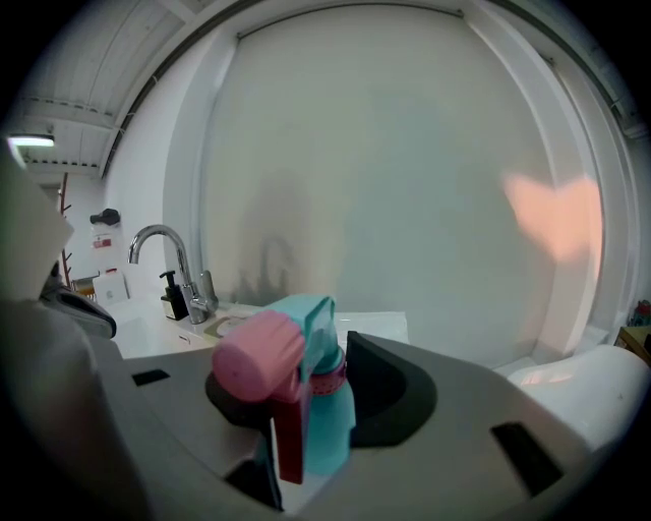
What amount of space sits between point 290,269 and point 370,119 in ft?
1.783

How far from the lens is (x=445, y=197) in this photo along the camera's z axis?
1.194ft

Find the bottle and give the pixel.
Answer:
[331, 408]

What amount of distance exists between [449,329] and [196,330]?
74.1cm

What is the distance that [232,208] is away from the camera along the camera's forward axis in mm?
502

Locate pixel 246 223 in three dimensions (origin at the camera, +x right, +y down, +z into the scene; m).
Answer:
(-0.277, -0.123, 0.494)

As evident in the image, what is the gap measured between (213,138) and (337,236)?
73.3 cm

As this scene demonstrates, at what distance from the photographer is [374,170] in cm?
39.5

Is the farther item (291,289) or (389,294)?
(291,289)

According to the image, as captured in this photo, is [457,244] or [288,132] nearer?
[457,244]

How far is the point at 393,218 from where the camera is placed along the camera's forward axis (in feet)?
1.317

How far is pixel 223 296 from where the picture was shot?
556 mm

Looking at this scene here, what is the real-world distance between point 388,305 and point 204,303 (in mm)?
498

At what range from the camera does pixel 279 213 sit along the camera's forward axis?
464mm

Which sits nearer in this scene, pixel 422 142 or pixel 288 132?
pixel 422 142

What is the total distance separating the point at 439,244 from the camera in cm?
38.2

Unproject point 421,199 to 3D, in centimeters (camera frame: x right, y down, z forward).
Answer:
(27.0, -16.6, 37.9)

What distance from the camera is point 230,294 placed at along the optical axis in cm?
54.5
